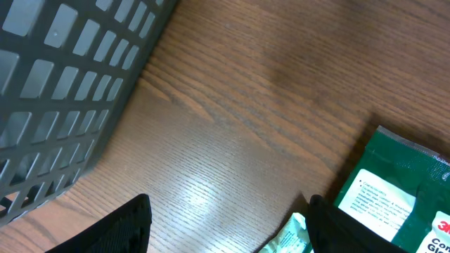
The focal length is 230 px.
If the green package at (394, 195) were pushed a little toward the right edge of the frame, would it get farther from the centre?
yes
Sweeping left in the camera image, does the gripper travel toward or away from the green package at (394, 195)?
away from
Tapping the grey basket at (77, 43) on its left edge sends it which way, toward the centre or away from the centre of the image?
toward the centre
